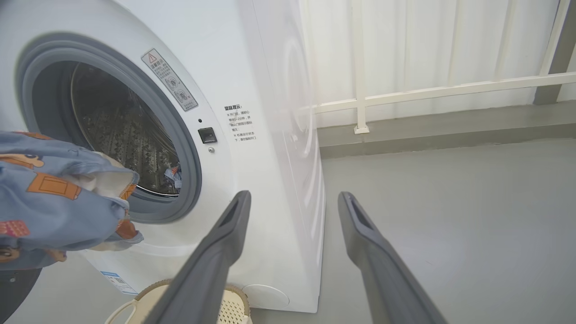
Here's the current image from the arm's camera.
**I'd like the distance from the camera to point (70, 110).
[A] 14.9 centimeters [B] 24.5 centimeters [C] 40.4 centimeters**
[C] 40.4 centimeters

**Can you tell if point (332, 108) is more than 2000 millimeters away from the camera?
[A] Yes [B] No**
[B] No

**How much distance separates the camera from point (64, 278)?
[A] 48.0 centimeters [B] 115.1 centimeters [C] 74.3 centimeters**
[C] 74.3 centimeters

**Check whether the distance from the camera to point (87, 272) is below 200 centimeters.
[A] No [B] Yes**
[B] Yes

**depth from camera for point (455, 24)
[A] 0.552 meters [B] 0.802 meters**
[B] 0.802 meters

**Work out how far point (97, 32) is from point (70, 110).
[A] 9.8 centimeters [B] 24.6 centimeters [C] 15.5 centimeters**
[B] 24.6 centimeters

